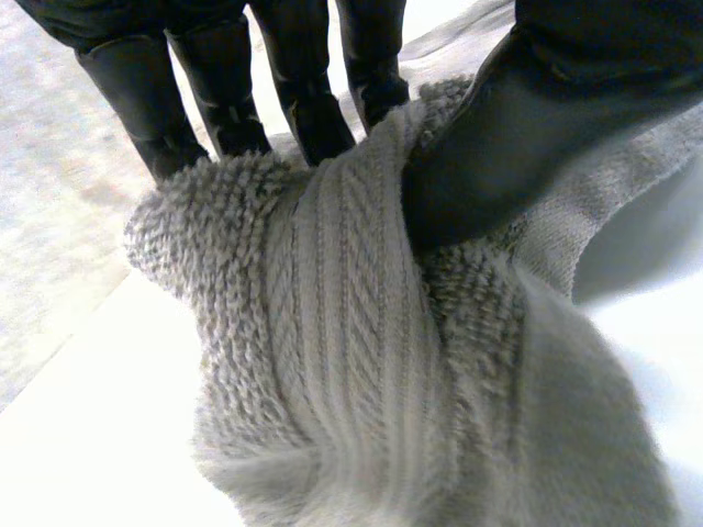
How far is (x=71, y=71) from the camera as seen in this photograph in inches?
23.26

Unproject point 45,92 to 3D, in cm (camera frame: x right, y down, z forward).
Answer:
(-41.1, -23.4, 57.3)

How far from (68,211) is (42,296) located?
122mm

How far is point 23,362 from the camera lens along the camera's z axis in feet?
1.851

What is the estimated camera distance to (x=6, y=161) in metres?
0.549

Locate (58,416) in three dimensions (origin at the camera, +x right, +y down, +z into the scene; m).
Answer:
(-0.300, 0.153, 0.436)

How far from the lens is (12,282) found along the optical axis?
1.822 feet

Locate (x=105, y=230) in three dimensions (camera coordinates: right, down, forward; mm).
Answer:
(-358, -54, 622)

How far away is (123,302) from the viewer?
567mm

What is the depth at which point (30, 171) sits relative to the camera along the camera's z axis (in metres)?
0.564

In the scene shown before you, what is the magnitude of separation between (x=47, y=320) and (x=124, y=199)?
0.646 ft

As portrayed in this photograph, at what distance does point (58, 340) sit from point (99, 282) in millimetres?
93

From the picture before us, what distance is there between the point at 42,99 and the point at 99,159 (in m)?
0.097

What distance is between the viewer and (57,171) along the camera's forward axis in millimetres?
584

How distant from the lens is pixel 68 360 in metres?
0.537

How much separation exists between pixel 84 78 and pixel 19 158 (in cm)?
14.3

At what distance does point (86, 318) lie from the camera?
60.8cm

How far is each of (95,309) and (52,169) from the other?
0.200m
